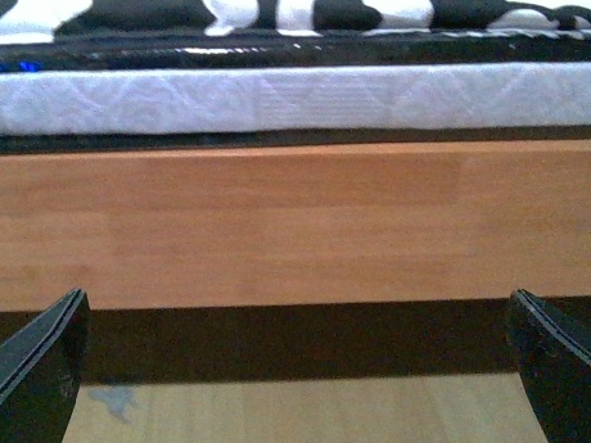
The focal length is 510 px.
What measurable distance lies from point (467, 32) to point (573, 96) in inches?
3.82

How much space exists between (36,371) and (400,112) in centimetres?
34.8

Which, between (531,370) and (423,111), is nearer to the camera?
(531,370)

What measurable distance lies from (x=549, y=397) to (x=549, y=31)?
36.6 centimetres

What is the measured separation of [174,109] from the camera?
1.198 ft

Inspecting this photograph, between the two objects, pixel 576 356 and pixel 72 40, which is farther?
pixel 72 40

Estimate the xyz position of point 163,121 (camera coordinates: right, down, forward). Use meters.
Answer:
(-0.098, -0.074, 0.369)

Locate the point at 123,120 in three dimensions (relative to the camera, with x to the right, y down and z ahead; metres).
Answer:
(-0.127, -0.075, 0.366)

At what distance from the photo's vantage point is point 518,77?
38.1cm

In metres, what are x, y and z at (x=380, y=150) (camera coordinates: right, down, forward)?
(0.062, -0.052, 0.379)

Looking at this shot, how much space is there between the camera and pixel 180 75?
1.153 feet

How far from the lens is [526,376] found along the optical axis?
99mm

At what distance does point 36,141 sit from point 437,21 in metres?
0.312

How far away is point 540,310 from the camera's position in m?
0.095

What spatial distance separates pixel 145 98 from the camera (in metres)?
0.358

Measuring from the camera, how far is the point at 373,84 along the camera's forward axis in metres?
0.371

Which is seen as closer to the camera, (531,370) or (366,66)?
(531,370)

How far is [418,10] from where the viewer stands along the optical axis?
1.217ft

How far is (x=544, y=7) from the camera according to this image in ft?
1.248

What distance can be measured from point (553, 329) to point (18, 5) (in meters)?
0.396
